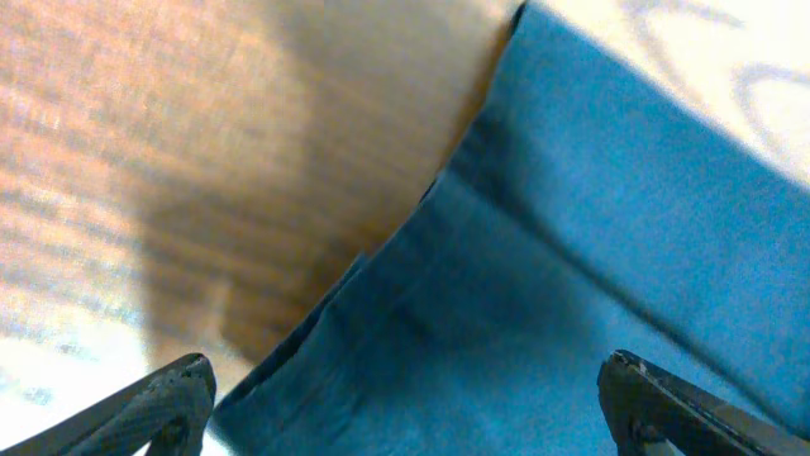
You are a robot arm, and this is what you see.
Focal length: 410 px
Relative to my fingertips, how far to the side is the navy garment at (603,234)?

right: 9.2 cm

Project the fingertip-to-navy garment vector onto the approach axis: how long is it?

~10.1 cm

